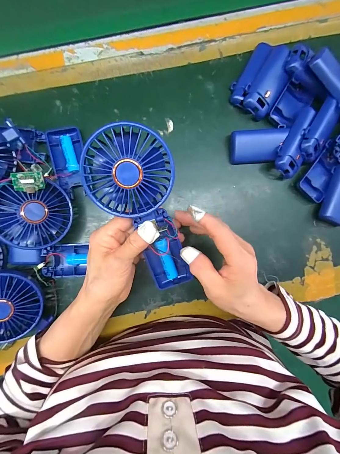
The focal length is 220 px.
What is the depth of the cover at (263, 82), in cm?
31.2
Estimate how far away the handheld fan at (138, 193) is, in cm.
23.8
